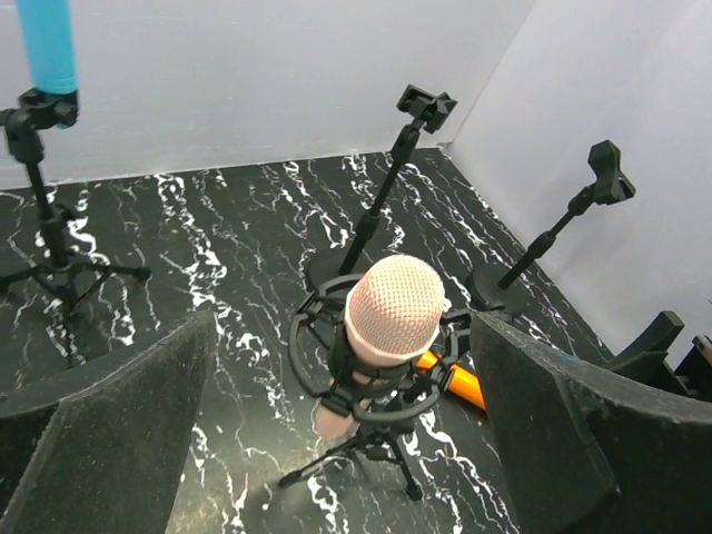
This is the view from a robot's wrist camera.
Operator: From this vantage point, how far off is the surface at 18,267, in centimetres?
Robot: 52.2
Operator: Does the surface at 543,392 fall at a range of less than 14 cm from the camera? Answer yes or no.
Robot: Yes
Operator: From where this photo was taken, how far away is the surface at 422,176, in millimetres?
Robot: 892
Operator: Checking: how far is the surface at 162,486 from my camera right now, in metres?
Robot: 0.110
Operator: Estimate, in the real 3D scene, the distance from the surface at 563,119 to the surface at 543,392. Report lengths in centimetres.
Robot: 80.6
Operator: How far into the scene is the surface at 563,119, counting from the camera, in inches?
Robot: 30.2
